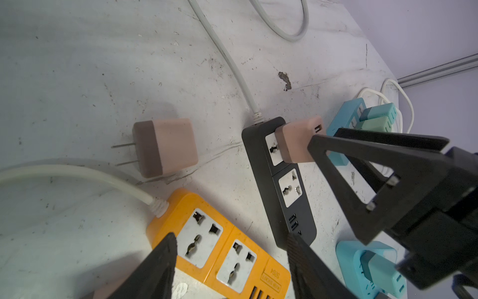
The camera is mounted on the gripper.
Give the lateral move that would center the gripper on the orange strip at (207, 246). Use a full sentence.
Centering the tool tip on the orange strip at (207, 246) calls for a sideways translation of 0.023 m left.
What's the approach-axis offset to the orange strip at (207, 246) from the fingertips? Use a full sentence.
In the pointing direction, the distance still to close between the jaws and the orange strip at (207, 246) is 0.031 m.
